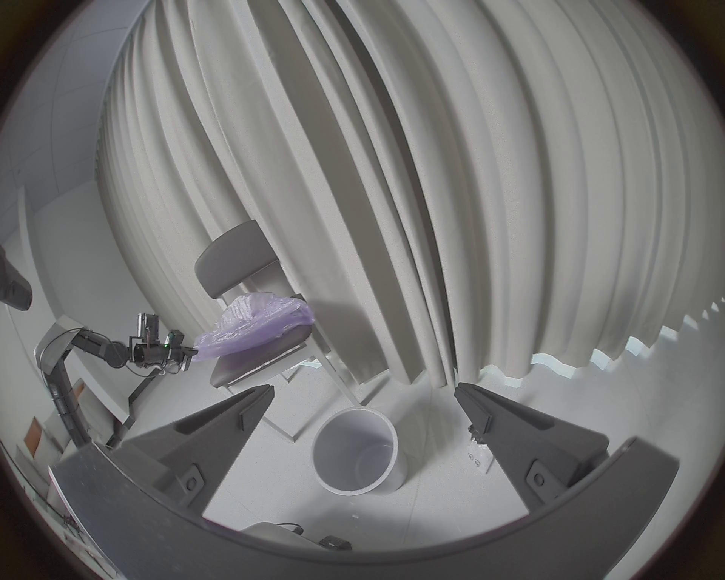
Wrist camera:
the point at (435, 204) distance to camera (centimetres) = 33.7
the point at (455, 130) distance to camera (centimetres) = 31.8
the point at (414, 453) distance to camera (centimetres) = 50.3
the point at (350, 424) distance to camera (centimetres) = 49.5
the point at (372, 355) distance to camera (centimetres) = 77.4
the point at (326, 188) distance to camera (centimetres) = 41.0
